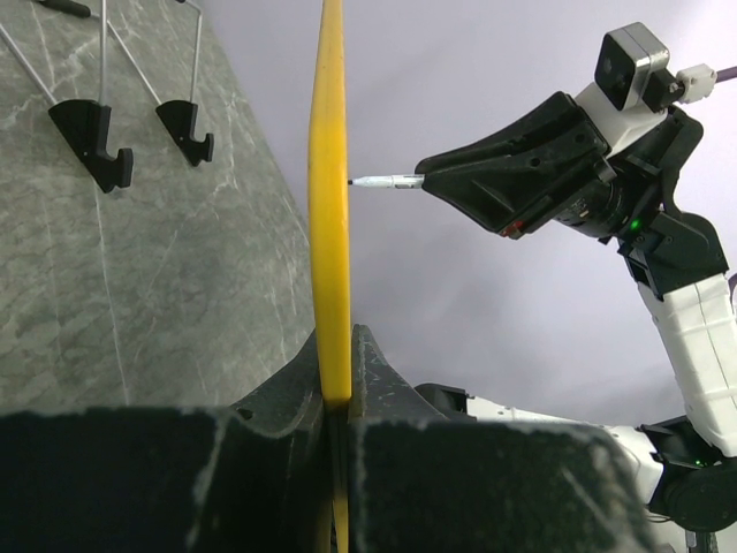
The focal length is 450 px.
* **farther item, the spot at 494,129 vs the spot at 104,244:** the spot at 494,129
* **the spot at 542,323 depth value:** 75 centimeters
* **distance between the spot at 28,266 and the spot at 270,142:** 56 centimeters
* **viewer distance to the spot at 28,266:** 27 centimeters
* **viewer distance to the spot at 270,142:** 78 centimeters
* **the spot at 37,116 z distance from camera:** 33 centimeters
